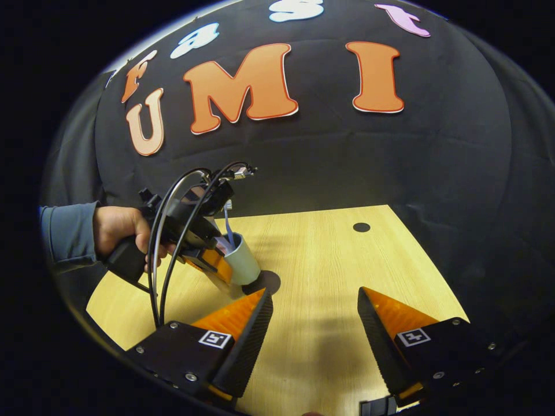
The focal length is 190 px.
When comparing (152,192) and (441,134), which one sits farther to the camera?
(152,192)

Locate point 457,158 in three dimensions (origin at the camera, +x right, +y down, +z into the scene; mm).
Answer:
(627, -216, 403)

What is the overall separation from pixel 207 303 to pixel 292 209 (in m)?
0.452

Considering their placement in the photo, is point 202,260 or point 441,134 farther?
point 441,134

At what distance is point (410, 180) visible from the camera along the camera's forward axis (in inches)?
19.96

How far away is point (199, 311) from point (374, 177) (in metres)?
0.647

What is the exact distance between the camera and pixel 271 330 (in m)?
0.249

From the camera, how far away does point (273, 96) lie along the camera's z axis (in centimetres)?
44.6

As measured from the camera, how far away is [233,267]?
1.032ft

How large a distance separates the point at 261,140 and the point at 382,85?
0.418 meters

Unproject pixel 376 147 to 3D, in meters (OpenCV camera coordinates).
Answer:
(0.292, -0.215, 0.478)

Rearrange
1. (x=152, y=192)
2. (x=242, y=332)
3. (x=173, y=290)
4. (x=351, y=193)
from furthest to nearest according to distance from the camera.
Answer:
(x=152, y=192) > (x=351, y=193) > (x=173, y=290) > (x=242, y=332)

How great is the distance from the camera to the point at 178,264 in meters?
0.485

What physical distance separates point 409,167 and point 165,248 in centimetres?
68.2

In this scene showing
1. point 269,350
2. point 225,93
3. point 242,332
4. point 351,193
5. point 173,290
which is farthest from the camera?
point 351,193

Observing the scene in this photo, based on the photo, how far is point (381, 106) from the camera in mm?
399

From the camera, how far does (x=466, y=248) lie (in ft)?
1.565

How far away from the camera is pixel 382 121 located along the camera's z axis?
0.426 m

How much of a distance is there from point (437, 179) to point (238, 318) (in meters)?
0.731

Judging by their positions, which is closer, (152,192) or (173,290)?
(173,290)

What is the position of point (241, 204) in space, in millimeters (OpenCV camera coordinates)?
(-137, -14, 689)

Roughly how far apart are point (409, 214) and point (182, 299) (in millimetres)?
788

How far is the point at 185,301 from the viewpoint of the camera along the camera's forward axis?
33.9 cm
